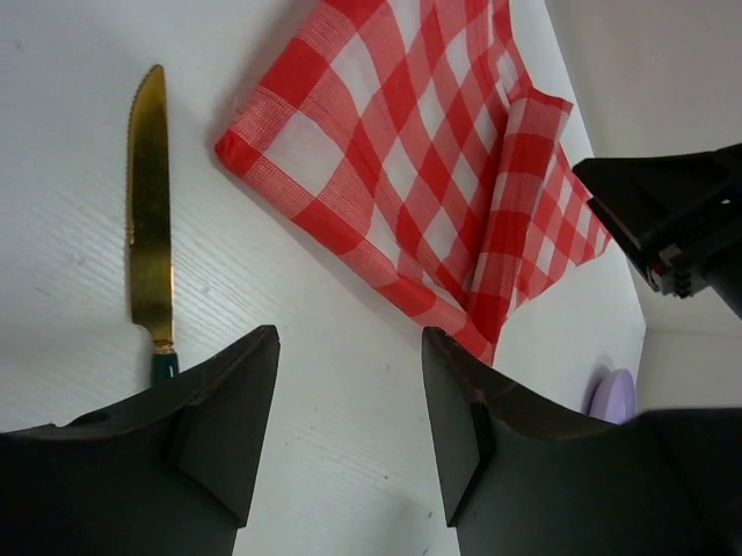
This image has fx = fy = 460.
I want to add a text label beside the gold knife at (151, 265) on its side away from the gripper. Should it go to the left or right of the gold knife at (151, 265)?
left
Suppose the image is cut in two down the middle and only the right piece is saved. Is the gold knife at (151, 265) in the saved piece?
no
